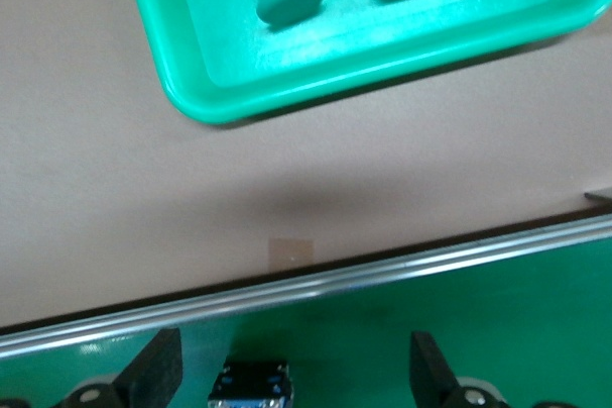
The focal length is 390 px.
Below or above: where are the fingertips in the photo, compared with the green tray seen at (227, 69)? In the photo, the fingertips are below the green tray seen at (227, 69).
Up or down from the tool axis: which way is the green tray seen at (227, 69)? It's up in the gripper's frame.
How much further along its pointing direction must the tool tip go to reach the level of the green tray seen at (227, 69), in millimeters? 88 mm more.
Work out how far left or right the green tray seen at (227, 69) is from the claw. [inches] 1.9 in left or so.
